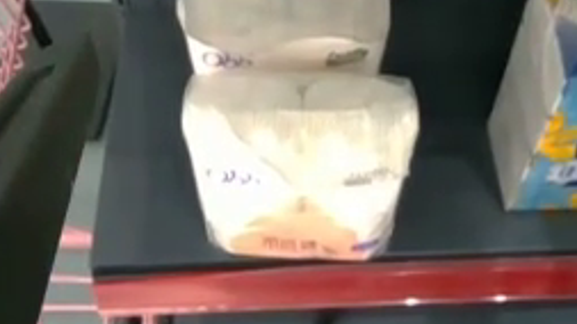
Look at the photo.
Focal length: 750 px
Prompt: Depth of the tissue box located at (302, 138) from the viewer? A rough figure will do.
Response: Roughly 54cm.

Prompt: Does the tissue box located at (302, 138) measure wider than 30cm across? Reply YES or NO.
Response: NO.

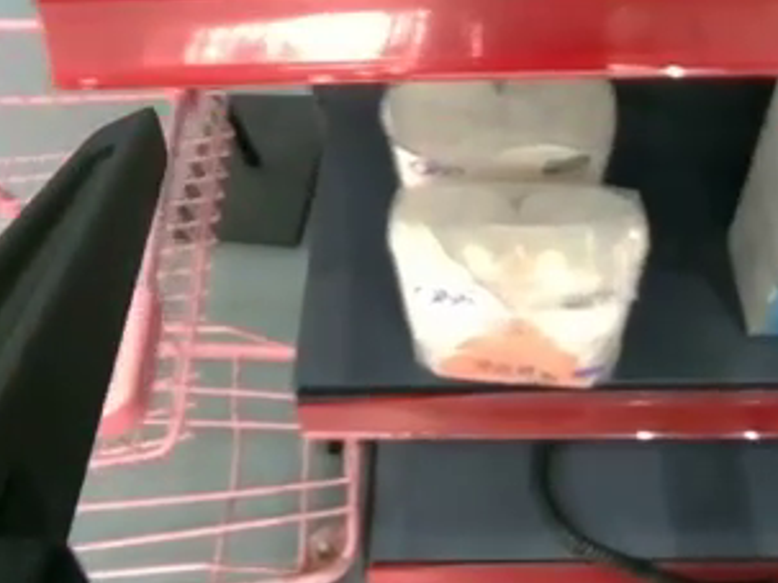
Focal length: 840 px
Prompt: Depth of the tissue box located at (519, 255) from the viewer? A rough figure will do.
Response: Roughly 56cm.

